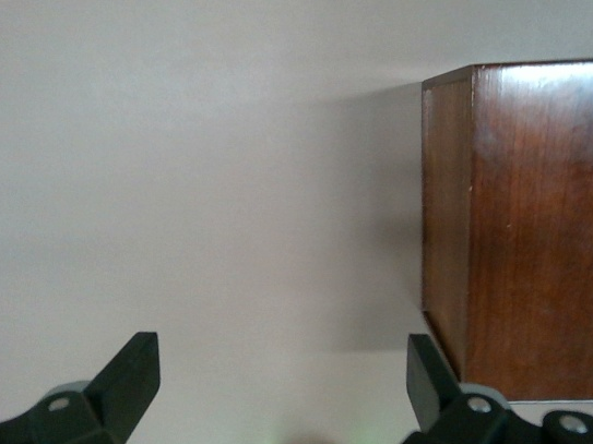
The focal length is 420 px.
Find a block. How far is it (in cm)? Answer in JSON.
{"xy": [540, 148], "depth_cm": 38.5}
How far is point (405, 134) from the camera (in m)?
0.598
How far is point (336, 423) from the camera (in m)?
0.689
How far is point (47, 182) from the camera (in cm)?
63.3
